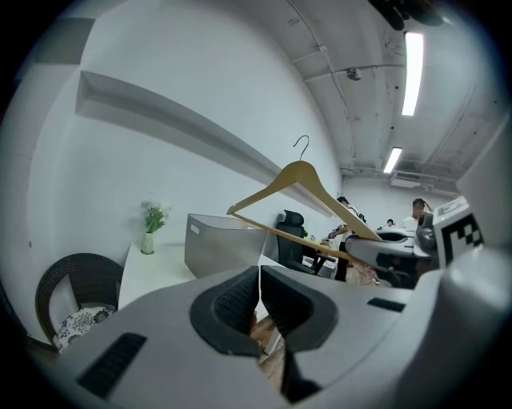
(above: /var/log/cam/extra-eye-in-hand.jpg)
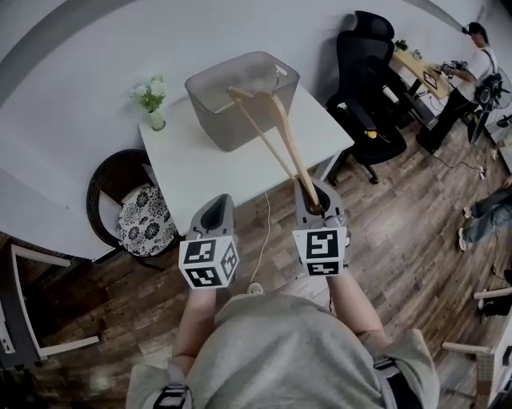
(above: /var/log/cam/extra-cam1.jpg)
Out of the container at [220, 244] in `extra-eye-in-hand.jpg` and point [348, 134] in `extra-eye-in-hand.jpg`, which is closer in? Checking the container at [220, 244] in `extra-eye-in-hand.jpg` against point [348, 134] in `extra-eye-in-hand.jpg`, the one with less depth is the container at [220, 244] in `extra-eye-in-hand.jpg`.
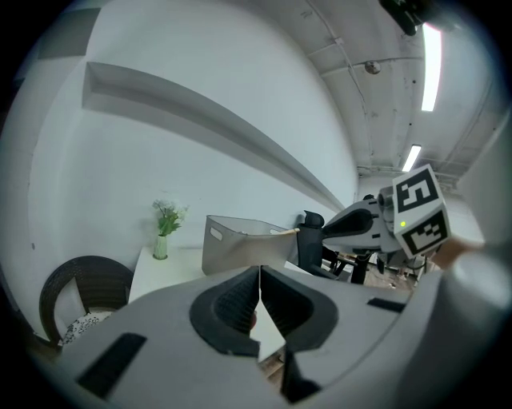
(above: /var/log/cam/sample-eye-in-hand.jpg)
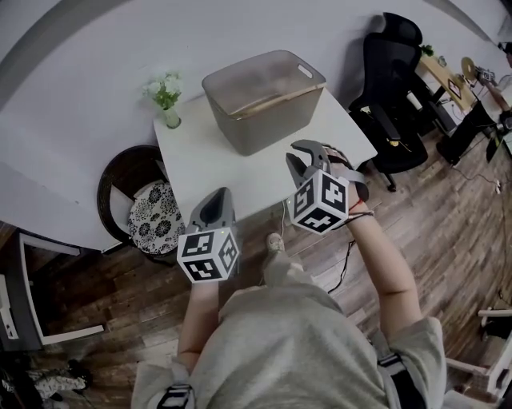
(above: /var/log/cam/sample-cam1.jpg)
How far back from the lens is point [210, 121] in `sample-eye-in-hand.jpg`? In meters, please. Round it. The distance from the camera to point [210, 121] in `sample-eye-in-hand.jpg` is 0.59 m.
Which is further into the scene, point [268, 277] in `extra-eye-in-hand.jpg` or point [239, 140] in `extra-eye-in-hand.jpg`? Measured from the camera, the farther of point [268, 277] in `extra-eye-in-hand.jpg` and point [239, 140] in `extra-eye-in-hand.jpg` is point [239, 140] in `extra-eye-in-hand.jpg`.
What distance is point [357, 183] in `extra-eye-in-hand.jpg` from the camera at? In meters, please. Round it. Along the camera's viewing axis, point [357, 183] in `extra-eye-in-hand.jpg` is 3.77 m out.
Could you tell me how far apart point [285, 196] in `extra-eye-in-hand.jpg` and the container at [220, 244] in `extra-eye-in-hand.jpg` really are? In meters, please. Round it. Straight-line distance, point [285, 196] in `extra-eye-in-hand.jpg` to the container at [220, 244] in `extra-eye-in-hand.jpg`: 1.23 m.
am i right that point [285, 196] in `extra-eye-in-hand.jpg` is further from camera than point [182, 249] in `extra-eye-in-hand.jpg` Yes
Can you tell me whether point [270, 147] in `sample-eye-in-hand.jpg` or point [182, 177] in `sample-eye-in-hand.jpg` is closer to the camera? Comparing point [270, 147] in `sample-eye-in-hand.jpg` and point [182, 177] in `sample-eye-in-hand.jpg`, the smaller distance from the camera belongs to point [182, 177] in `sample-eye-in-hand.jpg`.
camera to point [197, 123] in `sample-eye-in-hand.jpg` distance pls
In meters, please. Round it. In camera coordinates, point [197, 123] in `sample-eye-in-hand.jpg` has a depth of 0.55 m.
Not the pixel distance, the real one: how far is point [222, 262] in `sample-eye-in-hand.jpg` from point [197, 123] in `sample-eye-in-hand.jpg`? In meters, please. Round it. The distance of point [222, 262] in `sample-eye-in-hand.jpg` from point [197, 123] in `sample-eye-in-hand.jpg` is about 0.70 m.
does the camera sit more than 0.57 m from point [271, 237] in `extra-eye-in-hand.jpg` Yes
